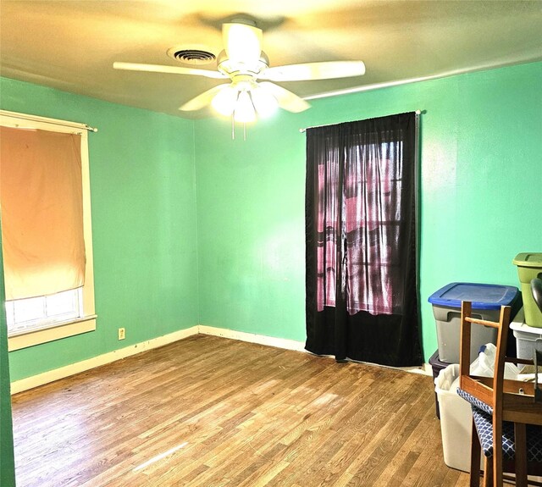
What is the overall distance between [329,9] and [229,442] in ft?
8.24

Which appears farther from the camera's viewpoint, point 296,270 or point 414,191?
point 296,270

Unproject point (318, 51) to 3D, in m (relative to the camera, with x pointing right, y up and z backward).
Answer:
(0.31, 1.26, -2.85)

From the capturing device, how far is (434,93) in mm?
3510

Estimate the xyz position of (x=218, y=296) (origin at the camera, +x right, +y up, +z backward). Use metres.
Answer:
(-0.59, -0.60, -4.90)

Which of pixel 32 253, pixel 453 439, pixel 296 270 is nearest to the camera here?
pixel 453 439

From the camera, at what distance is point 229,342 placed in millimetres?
4684

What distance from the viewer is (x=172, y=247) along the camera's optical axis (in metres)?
4.73

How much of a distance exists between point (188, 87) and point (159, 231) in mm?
1592

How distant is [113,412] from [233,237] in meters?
2.21

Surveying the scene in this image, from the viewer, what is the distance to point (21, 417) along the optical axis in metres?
3.00

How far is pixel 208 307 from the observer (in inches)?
197

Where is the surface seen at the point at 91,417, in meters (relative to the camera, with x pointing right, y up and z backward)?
(-1.22, -1.19, -2.98)

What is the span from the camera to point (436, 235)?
11.7ft

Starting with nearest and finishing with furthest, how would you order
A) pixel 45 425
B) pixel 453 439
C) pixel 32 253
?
1. pixel 453 439
2. pixel 45 425
3. pixel 32 253

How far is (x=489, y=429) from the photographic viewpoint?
62.4 inches

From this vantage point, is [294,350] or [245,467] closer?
[245,467]

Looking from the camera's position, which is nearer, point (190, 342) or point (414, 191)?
point (414, 191)

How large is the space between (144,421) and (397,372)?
2098mm

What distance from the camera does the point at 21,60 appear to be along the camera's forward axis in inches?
116

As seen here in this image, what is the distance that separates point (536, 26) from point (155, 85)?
2.66m

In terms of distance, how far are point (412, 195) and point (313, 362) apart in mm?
1737

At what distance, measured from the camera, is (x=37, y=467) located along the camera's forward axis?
2.40 metres
